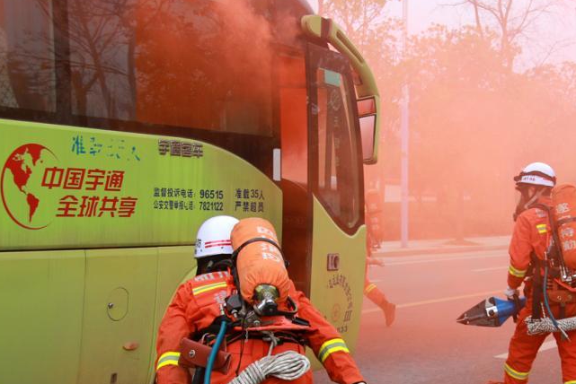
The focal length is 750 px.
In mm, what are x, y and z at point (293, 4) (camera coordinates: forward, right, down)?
(5519, 39, -1383)

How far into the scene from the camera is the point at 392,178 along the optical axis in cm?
4164

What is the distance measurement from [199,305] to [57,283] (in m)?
1.59

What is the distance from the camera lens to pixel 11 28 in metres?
4.04

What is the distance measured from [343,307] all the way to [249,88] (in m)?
1.81

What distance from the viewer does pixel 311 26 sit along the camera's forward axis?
17.8ft

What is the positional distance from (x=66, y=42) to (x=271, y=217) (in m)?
1.87

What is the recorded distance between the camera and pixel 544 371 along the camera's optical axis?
6958 millimetres

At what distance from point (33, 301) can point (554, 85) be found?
23534 millimetres

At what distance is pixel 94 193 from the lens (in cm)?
425

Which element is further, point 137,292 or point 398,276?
point 398,276

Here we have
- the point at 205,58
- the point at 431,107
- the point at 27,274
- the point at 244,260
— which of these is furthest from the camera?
the point at 431,107

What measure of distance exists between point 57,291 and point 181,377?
65.9 inches

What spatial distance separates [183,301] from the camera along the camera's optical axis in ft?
9.47

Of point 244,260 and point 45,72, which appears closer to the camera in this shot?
point 244,260

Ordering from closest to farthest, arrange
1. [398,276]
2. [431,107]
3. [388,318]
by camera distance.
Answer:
[388,318]
[398,276]
[431,107]

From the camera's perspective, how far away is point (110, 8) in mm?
4491

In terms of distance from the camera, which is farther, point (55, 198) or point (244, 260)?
point (55, 198)

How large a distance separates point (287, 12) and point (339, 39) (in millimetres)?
516

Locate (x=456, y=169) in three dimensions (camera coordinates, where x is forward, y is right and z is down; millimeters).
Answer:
(24400, 5510, -745)

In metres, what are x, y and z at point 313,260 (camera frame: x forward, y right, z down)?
(5.44, 0.18, 0.50)

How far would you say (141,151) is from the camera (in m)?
4.51

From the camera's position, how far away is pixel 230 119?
5086mm
